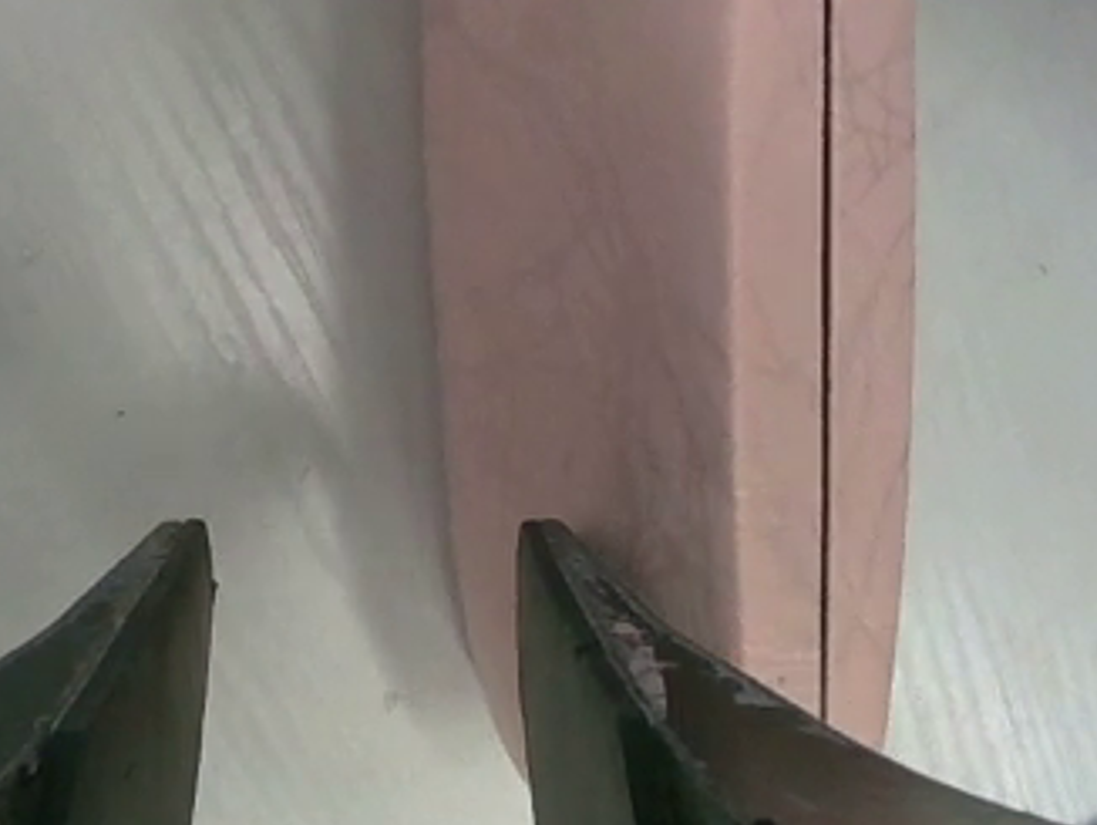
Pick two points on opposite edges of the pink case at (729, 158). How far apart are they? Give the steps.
Physical size ≈ 5.7 cm
Endpoints: (429, 162), (911, 156)
Apparent size = √((911 − 429)² + (162 − 156)²) = 482 px
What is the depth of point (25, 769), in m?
0.08
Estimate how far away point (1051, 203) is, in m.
0.22
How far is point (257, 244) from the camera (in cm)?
17.2
